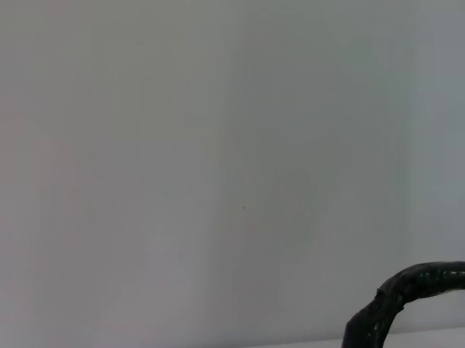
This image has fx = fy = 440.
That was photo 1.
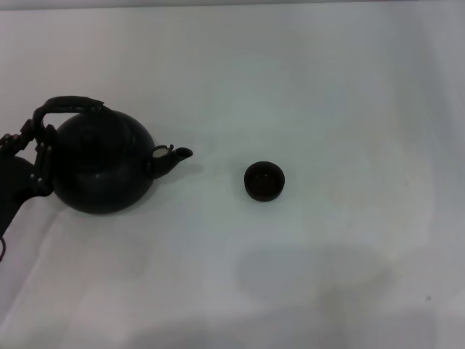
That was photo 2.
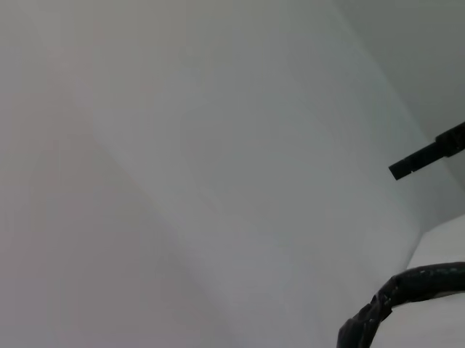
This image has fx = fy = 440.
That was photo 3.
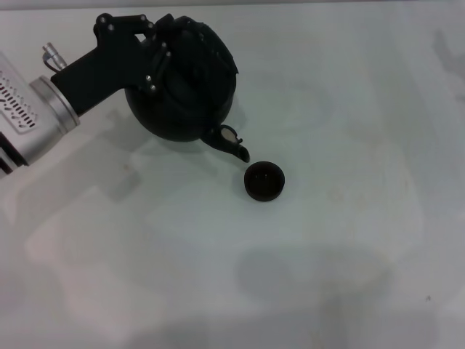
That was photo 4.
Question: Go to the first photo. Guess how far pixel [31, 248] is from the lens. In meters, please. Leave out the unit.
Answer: 0.411

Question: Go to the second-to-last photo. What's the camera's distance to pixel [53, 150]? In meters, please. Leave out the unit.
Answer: 0.392

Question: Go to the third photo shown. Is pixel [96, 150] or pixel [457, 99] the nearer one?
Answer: pixel [96, 150]

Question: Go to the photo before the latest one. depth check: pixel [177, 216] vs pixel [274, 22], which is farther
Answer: pixel [274, 22]

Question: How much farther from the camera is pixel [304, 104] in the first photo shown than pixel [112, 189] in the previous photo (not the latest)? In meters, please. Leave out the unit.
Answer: 0.091

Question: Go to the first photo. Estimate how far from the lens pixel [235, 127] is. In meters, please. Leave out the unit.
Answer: 0.481

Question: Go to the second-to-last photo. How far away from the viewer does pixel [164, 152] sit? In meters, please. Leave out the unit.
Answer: 0.478

